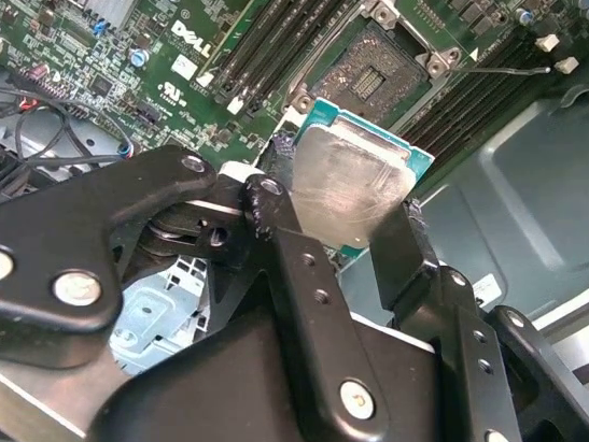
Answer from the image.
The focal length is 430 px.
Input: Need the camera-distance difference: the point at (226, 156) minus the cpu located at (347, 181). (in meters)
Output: 0.164m
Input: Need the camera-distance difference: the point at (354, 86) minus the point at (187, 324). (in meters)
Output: -0.050m
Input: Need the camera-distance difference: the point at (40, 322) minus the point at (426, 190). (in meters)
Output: -0.258m
